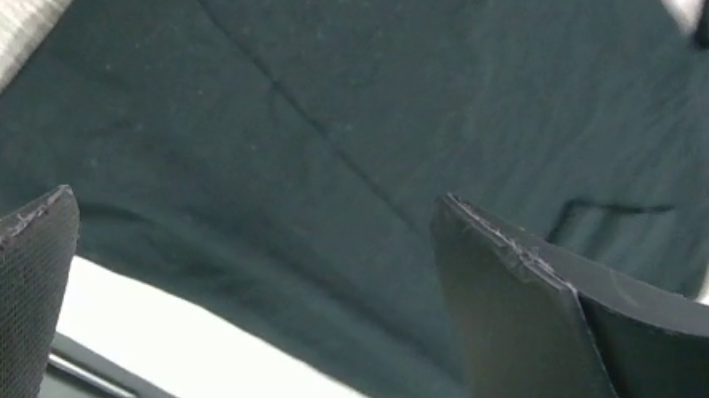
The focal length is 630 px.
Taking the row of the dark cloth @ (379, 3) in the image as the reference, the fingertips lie below it.
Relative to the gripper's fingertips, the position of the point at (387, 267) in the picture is lower.
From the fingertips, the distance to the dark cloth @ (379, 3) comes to 21.3 cm.
